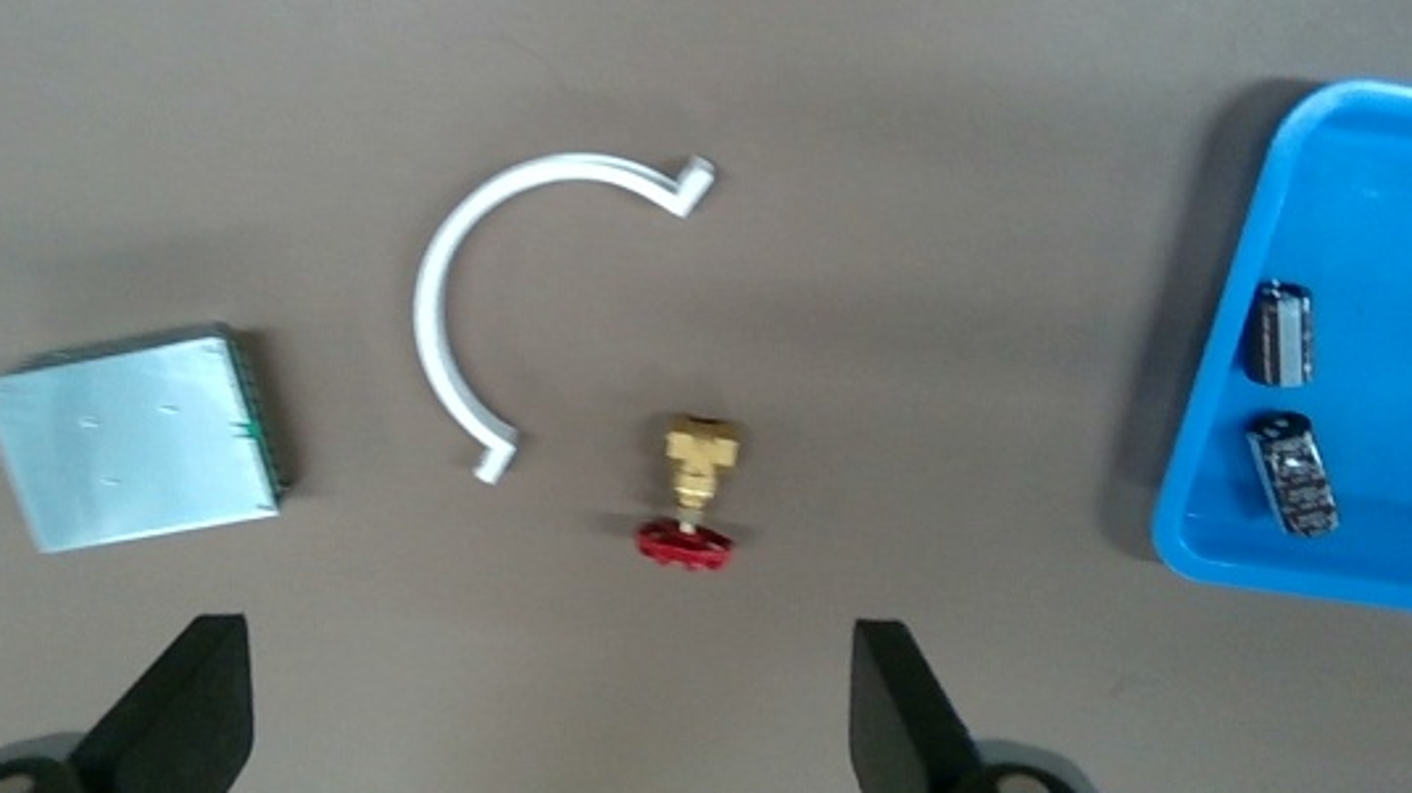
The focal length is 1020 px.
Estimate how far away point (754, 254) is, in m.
0.522
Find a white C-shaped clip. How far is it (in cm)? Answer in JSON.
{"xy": [678, 196], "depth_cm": 48.9}
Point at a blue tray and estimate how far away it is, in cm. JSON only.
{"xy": [1347, 222], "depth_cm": 51.1}
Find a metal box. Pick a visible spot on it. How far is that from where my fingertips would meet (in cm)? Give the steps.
Where the fingertips would meet: at (550, 674), depth ≈ 16.4 cm
Metal box: at (135, 436), depth ≈ 51.3 cm
Forward = object depth - fingertip depth = 51.3 - 16.4 = 34.9 cm
Right of the fingertips ≈ -23.1 cm
Down from the fingertips ≈ 1.3 cm
Total distance = √(forward² + right² + down²) = √(34.9² + (-23.1)² + 1.3²) = 41.9 cm
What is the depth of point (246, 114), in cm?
50.7
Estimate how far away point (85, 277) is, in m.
0.530
